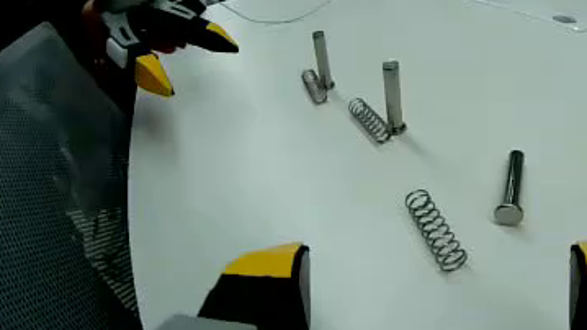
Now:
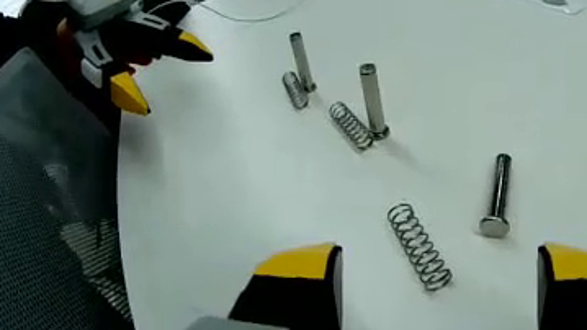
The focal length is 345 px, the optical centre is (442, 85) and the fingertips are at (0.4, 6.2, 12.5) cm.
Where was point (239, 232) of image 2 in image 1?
[252, 218]
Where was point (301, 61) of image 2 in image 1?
[322, 59]
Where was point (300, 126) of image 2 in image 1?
[318, 119]
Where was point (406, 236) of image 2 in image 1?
[422, 220]
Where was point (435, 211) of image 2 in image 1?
[450, 199]
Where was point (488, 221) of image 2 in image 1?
[503, 208]
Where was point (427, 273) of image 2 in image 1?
[442, 255]
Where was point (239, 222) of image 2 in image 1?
[253, 207]
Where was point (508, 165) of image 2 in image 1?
[520, 160]
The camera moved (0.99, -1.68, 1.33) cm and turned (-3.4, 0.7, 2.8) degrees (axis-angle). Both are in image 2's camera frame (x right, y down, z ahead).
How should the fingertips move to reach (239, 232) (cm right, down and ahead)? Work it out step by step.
In image 1: (252, 218)
Lens distortion: too large to triangulate
Depth: about 17.7 cm
Right of the camera: about -12.9 cm
Down from the camera: about 9.4 cm
Offset = (right, down, depth) - fingertips = (-12.9, 9.4, 17.7) - (0.4, 6.2, 12.5) = (-13.3, 3.2, 5.2) cm
Between the fingers? no
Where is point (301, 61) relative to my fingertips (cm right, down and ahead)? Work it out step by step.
In image 1: (322, 59)
Lens distortion: small
With the camera's turn undone = (322, 59) rotated by (3.4, -0.7, -2.8) degrees = (315, 44)
Parallax in y = 44 - 61 = -17 px
Pixels from centre = 44 - 85 = -41 px
Depth = (focal length * move down - pixels from centre * move ahead) / parallax = (345 * (-1.68) - (-41) * 1.33) / (-17) = (-579.6 - (-54.53)) / (-17) = -525.07 / (-17) = 30.9 cm
Right of the camera: about -13.4 cm
Down from the camera: about -2.3 cm
Offset = (right, down, depth) - fingertips = (-13.4, -2.3, 30.9) - (0.4, 6.2, 12.5) = (-13.8, -8.5, 18.4) cm
Between the fingers? no
